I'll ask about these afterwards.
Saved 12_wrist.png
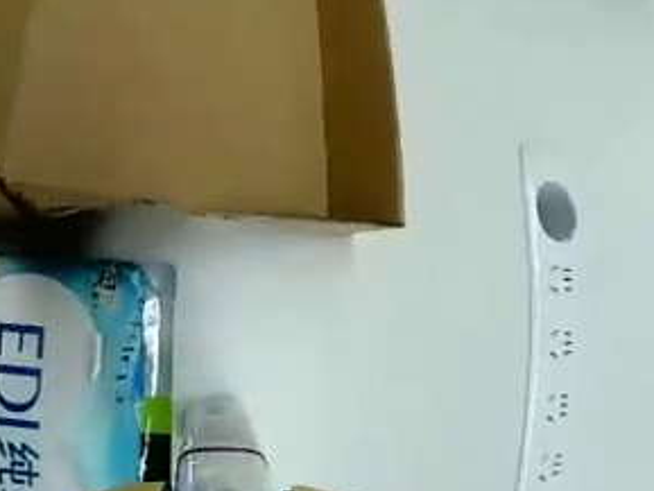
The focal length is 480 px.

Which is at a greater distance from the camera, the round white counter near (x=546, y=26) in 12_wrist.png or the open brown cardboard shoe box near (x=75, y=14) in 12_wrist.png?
The round white counter.
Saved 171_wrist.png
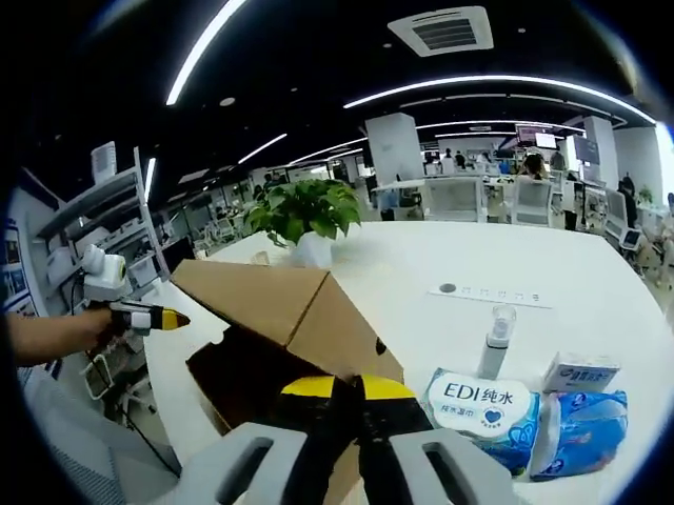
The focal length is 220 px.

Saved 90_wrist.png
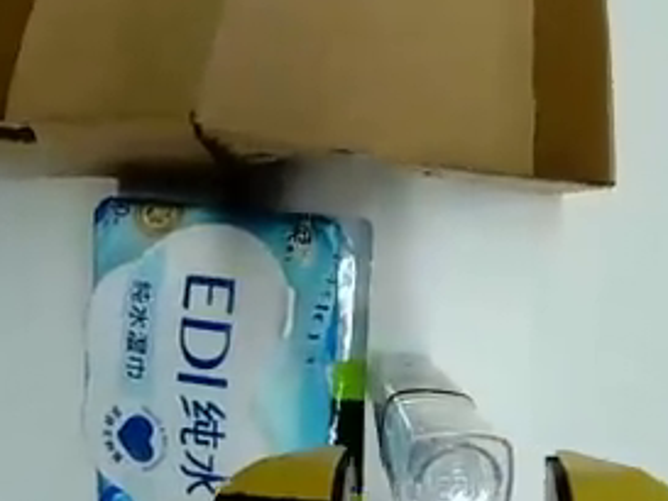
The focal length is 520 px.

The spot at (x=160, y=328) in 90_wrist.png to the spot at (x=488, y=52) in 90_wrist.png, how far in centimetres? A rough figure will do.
18 cm.
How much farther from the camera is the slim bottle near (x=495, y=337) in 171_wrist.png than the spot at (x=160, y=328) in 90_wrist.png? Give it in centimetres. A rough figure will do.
3 cm.
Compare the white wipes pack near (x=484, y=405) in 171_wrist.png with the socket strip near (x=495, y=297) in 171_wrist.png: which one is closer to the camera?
The white wipes pack.
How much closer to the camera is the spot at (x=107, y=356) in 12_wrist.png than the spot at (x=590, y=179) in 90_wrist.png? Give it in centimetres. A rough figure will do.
5 cm.
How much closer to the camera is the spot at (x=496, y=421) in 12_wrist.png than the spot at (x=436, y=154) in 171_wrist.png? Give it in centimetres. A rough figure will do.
525 cm.
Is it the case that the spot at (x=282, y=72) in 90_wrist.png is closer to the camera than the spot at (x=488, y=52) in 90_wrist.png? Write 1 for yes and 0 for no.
1
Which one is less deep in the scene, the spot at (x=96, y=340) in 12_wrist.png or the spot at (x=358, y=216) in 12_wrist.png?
The spot at (x=96, y=340) in 12_wrist.png.
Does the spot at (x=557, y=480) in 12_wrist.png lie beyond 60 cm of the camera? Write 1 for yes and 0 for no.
0
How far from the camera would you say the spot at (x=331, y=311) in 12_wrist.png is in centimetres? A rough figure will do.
24 cm.
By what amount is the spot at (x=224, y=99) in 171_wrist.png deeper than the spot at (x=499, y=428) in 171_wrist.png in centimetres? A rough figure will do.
195 cm.
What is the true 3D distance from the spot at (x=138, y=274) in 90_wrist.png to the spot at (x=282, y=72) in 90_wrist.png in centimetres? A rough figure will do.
8 cm.
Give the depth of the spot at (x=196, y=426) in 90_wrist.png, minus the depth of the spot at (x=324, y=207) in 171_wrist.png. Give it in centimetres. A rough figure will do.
-50 cm.
